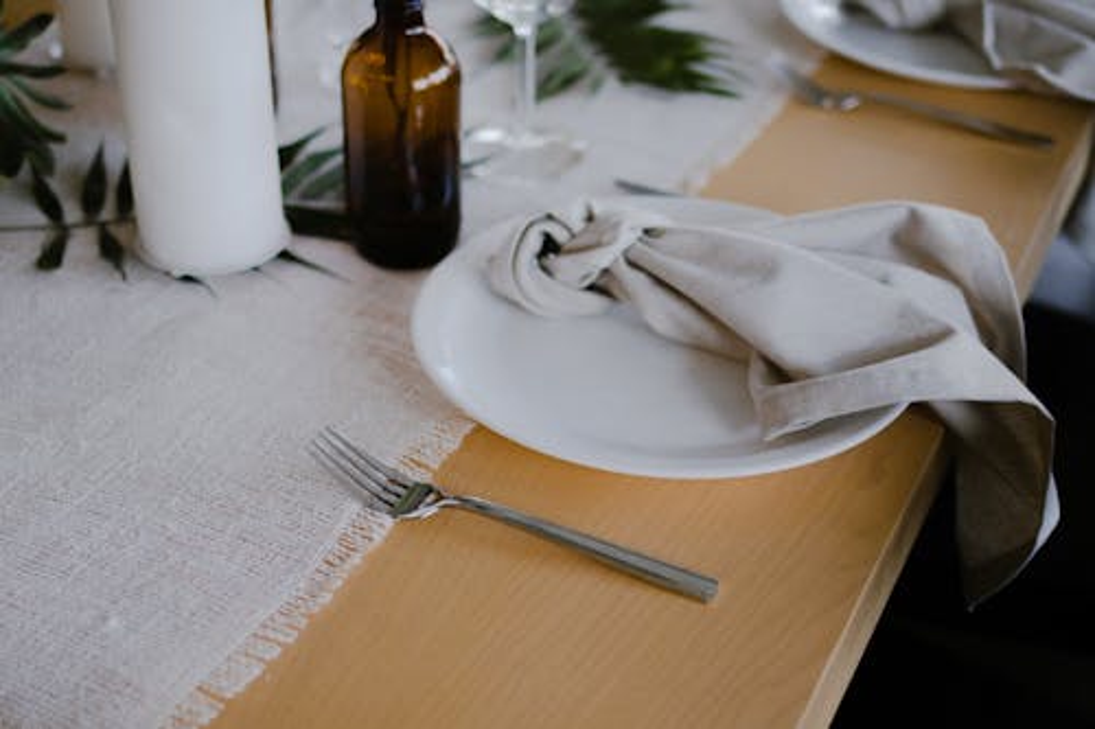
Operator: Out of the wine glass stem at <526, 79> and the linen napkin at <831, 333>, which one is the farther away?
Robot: the wine glass stem
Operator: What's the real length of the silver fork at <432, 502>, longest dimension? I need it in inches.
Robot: ~8 inches
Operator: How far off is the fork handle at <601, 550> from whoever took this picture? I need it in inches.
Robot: ~33 inches
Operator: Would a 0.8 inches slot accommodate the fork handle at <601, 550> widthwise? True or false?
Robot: true
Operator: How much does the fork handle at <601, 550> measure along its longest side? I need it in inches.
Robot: ~5 inches
